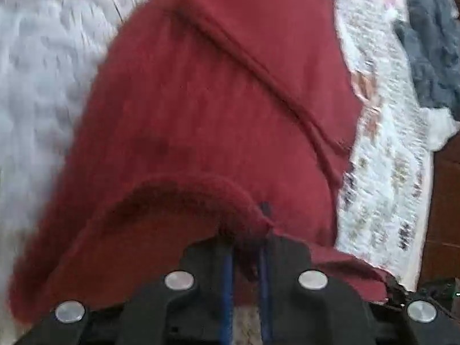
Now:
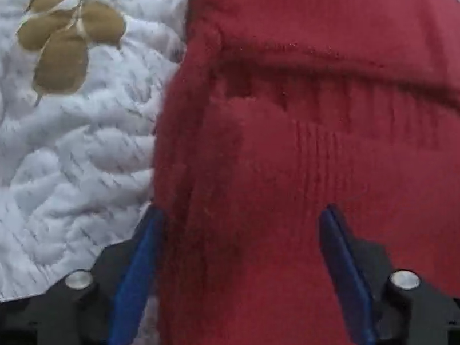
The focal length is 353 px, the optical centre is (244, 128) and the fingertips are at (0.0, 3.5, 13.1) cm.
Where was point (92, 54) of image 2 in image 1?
out of view
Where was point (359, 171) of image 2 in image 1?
[223, 129]
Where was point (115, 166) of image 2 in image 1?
[92, 33]
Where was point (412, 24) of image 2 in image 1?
[301, 59]
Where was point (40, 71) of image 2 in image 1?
out of view
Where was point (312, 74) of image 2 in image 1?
[220, 48]
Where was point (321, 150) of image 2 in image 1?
[206, 97]
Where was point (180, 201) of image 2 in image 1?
[118, 76]
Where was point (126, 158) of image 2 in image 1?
[99, 33]
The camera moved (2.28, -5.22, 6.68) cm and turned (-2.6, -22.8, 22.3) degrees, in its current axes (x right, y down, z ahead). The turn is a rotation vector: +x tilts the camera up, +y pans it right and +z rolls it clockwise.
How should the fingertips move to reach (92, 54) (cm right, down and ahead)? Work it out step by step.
In image 1: out of view, so can't triangulate
Estimated depth ≈ 12.6 cm
Right of the camera ≈ -5.9 cm
Down from the camera ≈ -2.9 cm
Offset = (right, down, depth) - fingertips = (-5.9, -2.9, 12.6) - (0.0, 3.5, 13.1) = (-5.9, -6.4, -0.5) cm
Would closing now pinch that exact spot? no
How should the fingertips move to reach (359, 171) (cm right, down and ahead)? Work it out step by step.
In image 1: (223, 129)
Lens distortion: small
With the camera's turn undone = (223, 129) rotated by (2.6, 22.8, -22.3) degrees = (363, 93)
Disparity in y = 93 - 171 = -78 px
Pixels from centre = 93 - 128 = -35 px
Depth = (focal length × move down - pixels from centre × move ahead) / disparity = (353 × (-5.22) - (-35) × 6.68) / (-78) = (-1842.66 - (-233.8)) / (-78) = -1608.86 / (-78) = 20.6 cm
Right of the camera ≈ 7.0 cm
Down from the camera ≈ 2.6 cm
Offset = (right, down, depth) - fingertips = (7.0, 2.6, 20.6) - (0.0, 3.5, 13.1) = (7.0, -0.9, 7.5) cm
Would closing now pinch that exact spot? no
